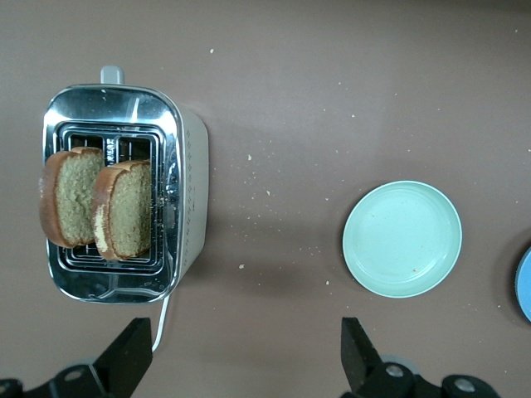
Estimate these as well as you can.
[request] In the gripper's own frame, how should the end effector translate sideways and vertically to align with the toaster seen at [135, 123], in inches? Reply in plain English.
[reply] The alignment correction needed for the toaster seen at [135, 123] in the end effector's frame is 5.2 inches left and 5.1 inches up.
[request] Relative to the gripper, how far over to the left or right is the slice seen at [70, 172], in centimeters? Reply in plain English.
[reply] The sideways correction needed to align the end effector with the slice seen at [70, 172] is 19.0 centimeters left.
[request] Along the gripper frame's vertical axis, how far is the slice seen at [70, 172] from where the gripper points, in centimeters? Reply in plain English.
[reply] In the gripper's own frame, the vertical correction needed to align with the slice seen at [70, 172] is 7.9 centimeters up.
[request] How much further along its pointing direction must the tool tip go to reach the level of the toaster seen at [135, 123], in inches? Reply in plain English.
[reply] Along the gripper's pointing direction, the toaster seen at [135, 123] lies ahead of the fingertips by 7.4 inches.
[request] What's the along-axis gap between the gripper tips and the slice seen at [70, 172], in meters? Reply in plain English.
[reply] Measured along the approach axis, the fingertips are short of the slice seen at [70, 172] by 0.166 meters.
